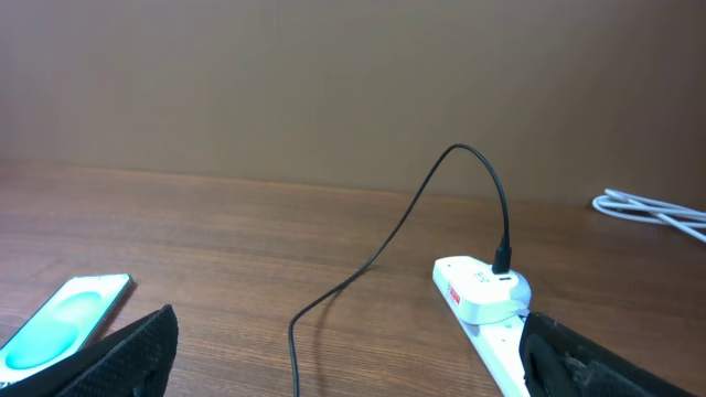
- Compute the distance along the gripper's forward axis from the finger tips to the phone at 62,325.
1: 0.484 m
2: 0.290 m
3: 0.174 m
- 3
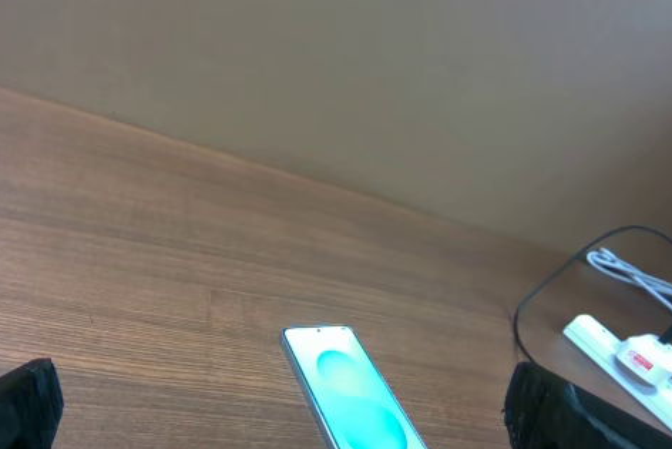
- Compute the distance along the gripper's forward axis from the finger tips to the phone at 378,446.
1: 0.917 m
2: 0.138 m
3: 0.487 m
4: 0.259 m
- 2
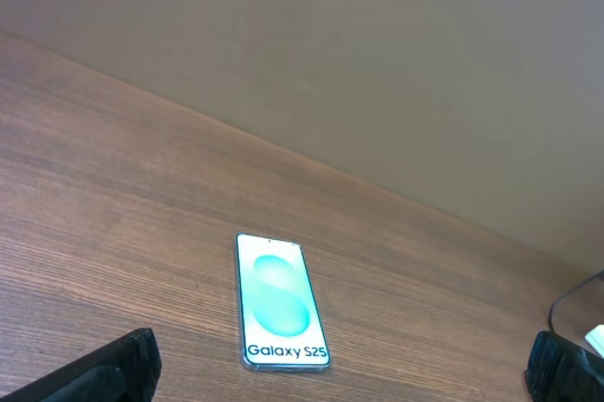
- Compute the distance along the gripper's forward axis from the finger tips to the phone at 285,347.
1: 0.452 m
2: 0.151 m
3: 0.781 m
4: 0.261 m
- 2
